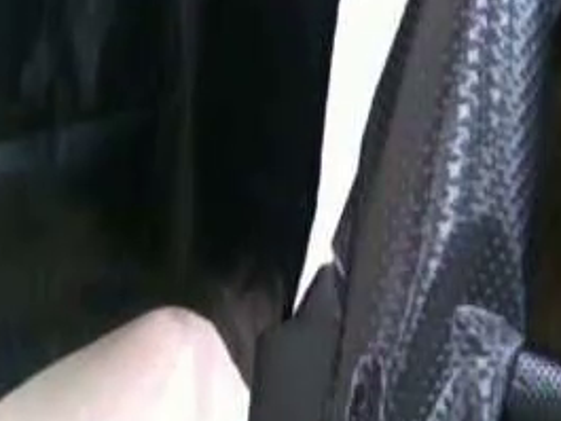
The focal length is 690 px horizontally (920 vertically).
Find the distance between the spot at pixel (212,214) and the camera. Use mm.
479 mm
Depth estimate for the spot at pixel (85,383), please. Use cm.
49.2 cm
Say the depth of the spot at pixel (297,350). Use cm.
12.2 cm
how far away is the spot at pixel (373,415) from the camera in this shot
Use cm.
9.2 cm
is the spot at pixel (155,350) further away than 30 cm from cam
yes
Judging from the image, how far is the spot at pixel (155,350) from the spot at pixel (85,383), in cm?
5.3 cm
